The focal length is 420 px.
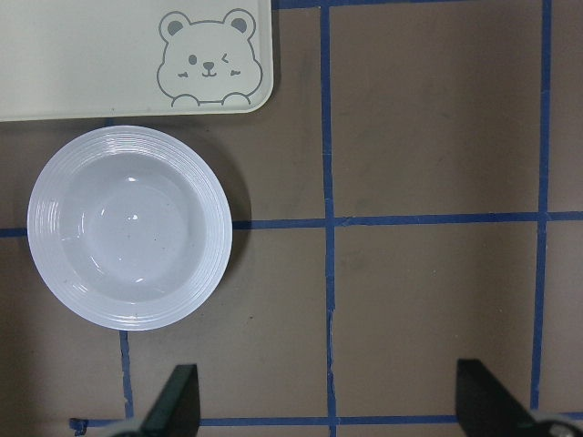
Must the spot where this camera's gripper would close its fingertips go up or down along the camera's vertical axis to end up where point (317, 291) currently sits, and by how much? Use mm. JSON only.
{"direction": "down", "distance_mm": 28}

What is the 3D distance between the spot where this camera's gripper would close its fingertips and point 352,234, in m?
0.326

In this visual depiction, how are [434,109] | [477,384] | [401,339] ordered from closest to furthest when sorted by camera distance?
[477,384] < [434,109] < [401,339]

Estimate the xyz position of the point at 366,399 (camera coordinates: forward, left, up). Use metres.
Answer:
(0.501, -0.083, -0.219)

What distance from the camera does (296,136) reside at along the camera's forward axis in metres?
0.468

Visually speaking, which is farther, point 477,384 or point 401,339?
point 401,339

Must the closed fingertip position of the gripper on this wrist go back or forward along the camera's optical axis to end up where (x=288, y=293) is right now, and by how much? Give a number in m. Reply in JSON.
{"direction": "forward", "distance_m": 0.329}

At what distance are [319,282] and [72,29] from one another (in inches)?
15.45

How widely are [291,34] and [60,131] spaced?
281mm

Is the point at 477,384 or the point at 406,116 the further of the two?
the point at 406,116

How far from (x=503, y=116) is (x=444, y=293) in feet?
0.680

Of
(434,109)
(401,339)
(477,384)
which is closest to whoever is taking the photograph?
(477,384)

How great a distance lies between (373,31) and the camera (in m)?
0.454

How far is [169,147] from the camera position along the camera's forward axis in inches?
17.35

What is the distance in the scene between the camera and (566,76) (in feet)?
1.487

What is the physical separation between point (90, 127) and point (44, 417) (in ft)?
1.178

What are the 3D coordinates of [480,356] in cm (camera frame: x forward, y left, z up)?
(49.2, -21.5, -16.5)

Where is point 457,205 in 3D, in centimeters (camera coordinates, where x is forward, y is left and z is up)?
(47.3, -18.0, 1.2)

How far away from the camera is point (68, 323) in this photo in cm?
49.9

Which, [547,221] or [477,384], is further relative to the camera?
[547,221]

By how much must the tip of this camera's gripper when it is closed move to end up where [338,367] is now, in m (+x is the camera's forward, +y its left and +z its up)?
(0.337, -0.038, -0.119)

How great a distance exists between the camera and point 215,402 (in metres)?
0.506

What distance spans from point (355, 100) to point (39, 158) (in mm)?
363

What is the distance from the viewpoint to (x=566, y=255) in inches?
18.72

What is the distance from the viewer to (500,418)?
115 mm

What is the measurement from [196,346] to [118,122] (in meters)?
0.273

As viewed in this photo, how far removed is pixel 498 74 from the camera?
0.455 metres
